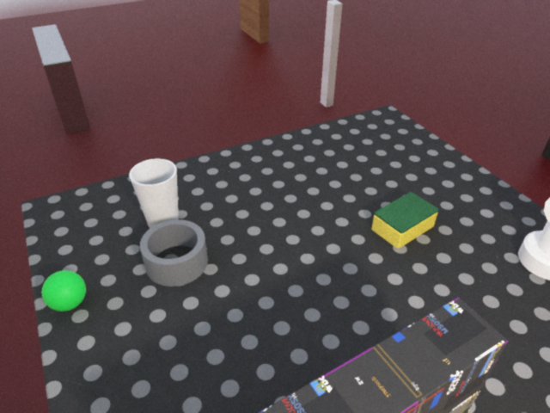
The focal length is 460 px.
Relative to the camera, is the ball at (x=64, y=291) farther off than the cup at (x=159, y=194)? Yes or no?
no
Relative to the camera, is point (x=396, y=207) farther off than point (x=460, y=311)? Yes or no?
yes
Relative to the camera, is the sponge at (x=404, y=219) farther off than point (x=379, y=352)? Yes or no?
yes
